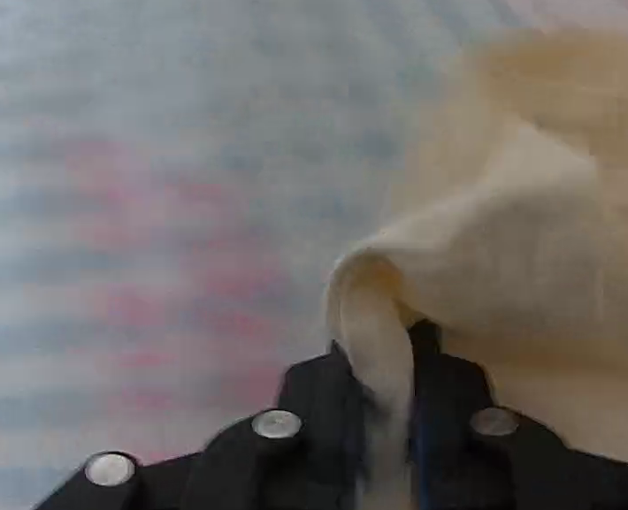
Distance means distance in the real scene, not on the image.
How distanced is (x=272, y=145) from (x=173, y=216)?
5.1 cm

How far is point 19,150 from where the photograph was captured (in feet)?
0.786

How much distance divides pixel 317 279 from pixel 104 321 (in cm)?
8.5

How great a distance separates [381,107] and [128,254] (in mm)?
124

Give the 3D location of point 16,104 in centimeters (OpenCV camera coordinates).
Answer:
(-15.9, -7.2, 25.2)

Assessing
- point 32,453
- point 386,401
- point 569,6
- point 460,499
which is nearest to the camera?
point 460,499

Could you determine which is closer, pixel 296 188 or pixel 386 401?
pixel 386 401

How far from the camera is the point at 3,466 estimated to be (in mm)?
181

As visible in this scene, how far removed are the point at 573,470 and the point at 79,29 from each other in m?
0.304

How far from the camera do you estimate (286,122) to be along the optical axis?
0.763 ft

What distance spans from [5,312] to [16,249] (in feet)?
0.095

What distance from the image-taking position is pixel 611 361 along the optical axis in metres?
0.137

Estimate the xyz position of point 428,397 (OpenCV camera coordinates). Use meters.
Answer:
(0.019, 0.025, 0.092)

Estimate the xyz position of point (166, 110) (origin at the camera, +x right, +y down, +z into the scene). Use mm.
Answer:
(-69, -65, 240)

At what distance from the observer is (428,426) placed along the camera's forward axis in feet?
0.282

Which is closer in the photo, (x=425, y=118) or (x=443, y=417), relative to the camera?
(x=443, y=417)

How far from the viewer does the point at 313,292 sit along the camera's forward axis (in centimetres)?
20.1

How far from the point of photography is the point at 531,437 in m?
0.077

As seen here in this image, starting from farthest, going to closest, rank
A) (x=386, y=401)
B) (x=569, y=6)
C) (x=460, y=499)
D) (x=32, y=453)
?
(x=569, y=6) → (x=32, y=453) → (x=386, y=401) → (x=460, y=499)

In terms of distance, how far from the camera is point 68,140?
23.9cm

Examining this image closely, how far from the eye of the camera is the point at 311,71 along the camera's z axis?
0.242 metres

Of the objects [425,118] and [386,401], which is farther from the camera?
[425,118]

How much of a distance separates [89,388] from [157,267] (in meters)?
0.055
